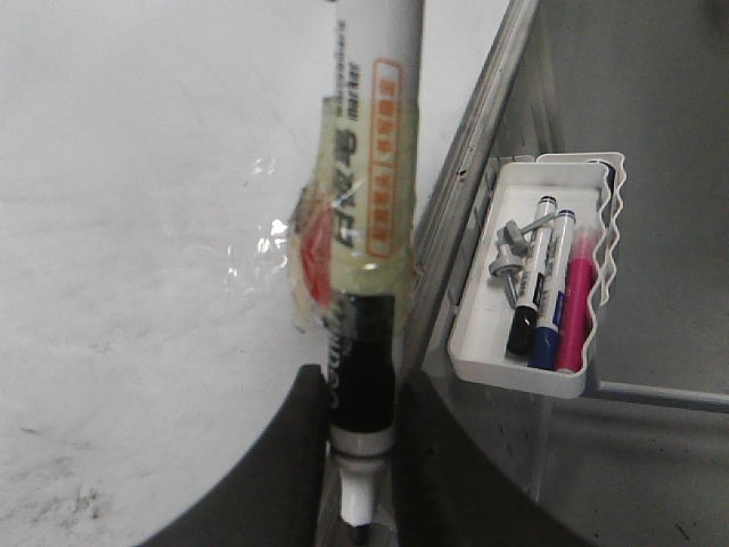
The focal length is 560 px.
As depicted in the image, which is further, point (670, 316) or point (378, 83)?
point (670, 316)

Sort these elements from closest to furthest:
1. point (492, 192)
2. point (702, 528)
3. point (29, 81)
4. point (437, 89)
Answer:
point (29, 81) → point (437, 89) → point (492, 192) → point (702, 528)

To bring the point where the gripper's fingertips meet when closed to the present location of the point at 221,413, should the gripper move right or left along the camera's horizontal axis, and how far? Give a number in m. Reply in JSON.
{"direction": "left", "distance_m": 0.043}

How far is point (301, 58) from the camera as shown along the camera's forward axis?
0.844 feet

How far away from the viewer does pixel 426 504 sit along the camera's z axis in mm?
73

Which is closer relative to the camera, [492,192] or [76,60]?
[76,60]

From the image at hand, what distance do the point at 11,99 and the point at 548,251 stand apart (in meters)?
0.353

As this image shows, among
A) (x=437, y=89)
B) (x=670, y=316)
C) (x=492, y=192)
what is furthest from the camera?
(x=670, y=316)

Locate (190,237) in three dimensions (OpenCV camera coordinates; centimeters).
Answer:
(-5.9, -0.5, 19.2)

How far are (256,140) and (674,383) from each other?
38.14 inches

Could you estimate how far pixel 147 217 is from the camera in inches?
7.39

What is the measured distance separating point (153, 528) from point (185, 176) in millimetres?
113

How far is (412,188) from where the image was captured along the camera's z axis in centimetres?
10.1

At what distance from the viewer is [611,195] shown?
45.6 centimetres

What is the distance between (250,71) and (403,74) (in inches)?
6.47

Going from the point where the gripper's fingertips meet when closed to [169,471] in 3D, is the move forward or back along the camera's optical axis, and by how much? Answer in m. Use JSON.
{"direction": "forward", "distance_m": 0.042}

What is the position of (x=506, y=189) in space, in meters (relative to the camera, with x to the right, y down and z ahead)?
(0.126, -0.055, 0.502)

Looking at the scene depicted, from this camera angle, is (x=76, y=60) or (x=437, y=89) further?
(x=437, y=89)

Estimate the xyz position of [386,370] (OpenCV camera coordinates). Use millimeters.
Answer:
(4, 23, 106)

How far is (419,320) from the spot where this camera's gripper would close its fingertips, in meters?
0.103

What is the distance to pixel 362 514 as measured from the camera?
0.373ft

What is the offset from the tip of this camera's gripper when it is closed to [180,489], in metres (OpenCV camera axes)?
(-0.051, 0.033, 0.042)

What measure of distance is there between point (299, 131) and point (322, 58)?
49mm

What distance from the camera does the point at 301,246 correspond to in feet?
0.392

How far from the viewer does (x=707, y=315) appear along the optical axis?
98.1 centimetres

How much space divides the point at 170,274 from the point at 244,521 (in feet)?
0.428

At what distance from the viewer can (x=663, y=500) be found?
0.849 metres
